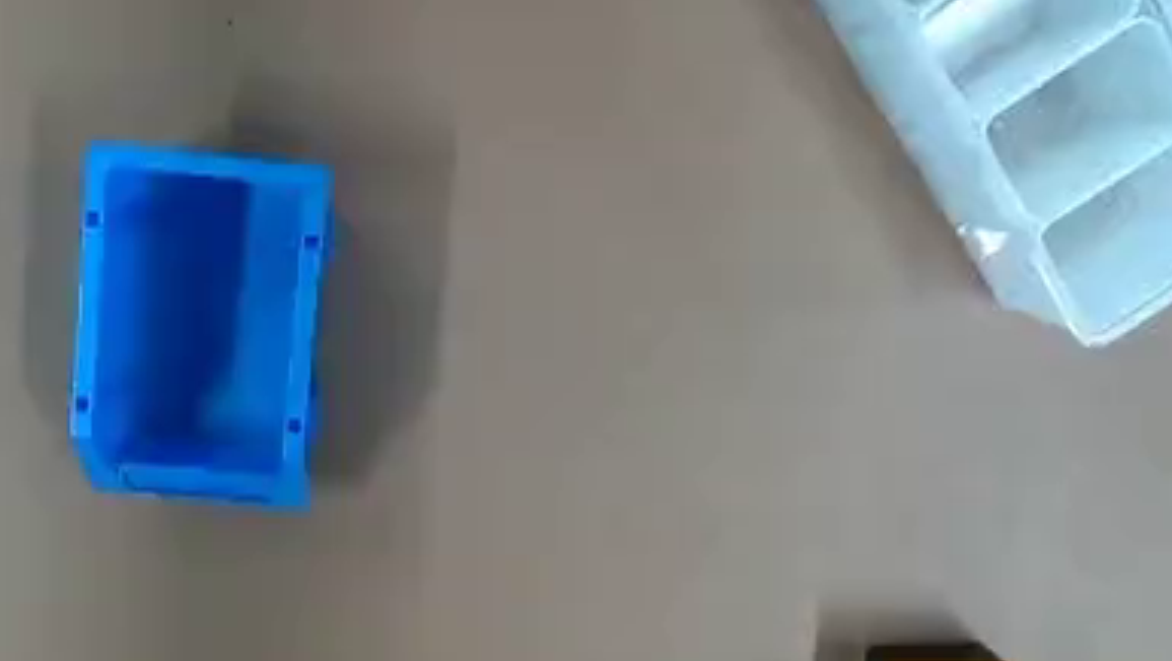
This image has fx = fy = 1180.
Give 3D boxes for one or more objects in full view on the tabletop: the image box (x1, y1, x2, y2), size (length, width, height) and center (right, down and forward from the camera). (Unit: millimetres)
1. blue plastic box: [70, 143, 332, 509]; [173, 113, 78]; [-187, -1, 579] mm

